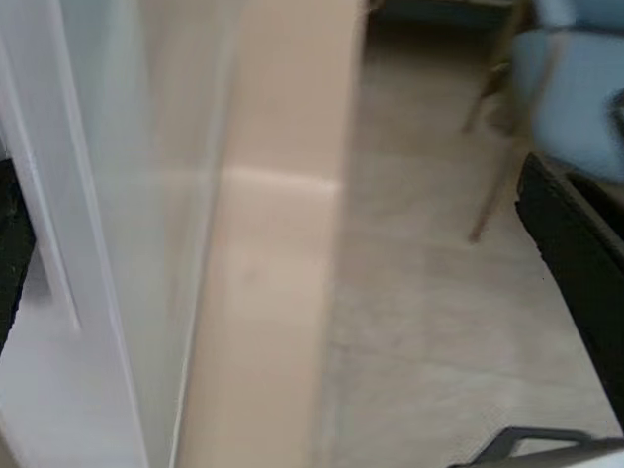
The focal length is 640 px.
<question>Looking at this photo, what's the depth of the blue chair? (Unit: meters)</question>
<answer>Roughly 1.676 meters</answer>
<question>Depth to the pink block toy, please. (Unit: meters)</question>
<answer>I can't find the pink block toy in this picture.</answer>
